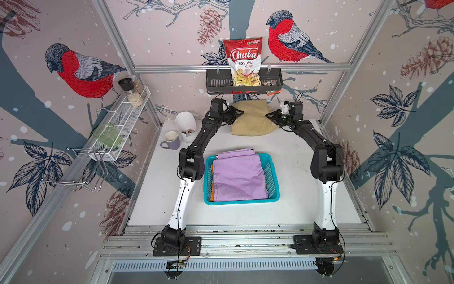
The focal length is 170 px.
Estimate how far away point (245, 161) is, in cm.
90.2
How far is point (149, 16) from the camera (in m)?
0.786
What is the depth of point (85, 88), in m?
0.678
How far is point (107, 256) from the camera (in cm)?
73.4
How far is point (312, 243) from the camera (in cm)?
73.5
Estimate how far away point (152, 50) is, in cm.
90.1
